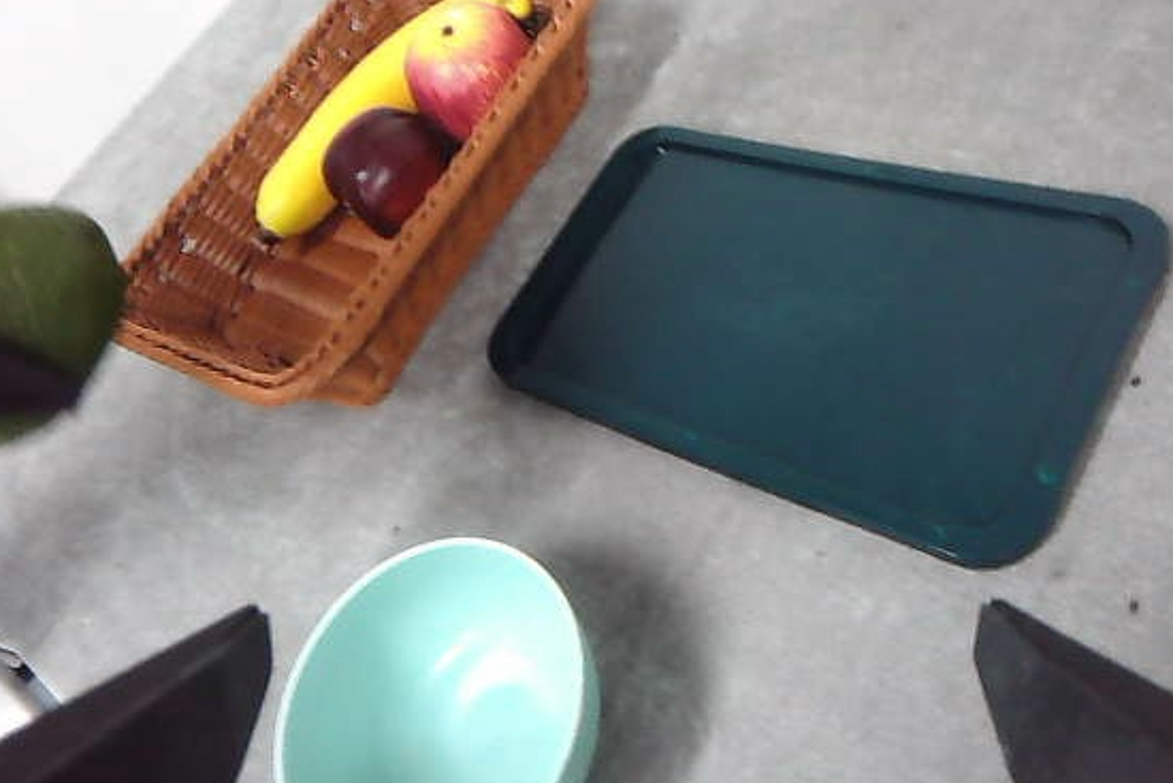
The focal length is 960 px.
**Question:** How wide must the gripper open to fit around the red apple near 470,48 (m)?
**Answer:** I'd put it at 0.068 meters.

